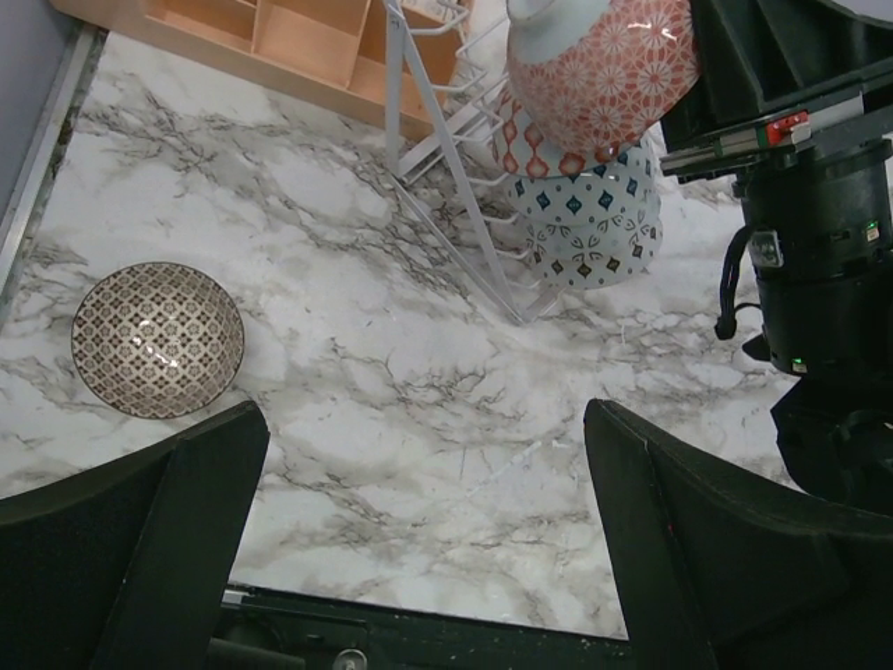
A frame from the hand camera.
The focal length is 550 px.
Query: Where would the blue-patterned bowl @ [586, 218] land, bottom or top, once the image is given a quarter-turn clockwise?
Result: bottom
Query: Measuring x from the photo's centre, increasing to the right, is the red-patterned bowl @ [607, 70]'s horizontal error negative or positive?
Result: positive
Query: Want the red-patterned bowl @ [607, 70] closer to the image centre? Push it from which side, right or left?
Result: right
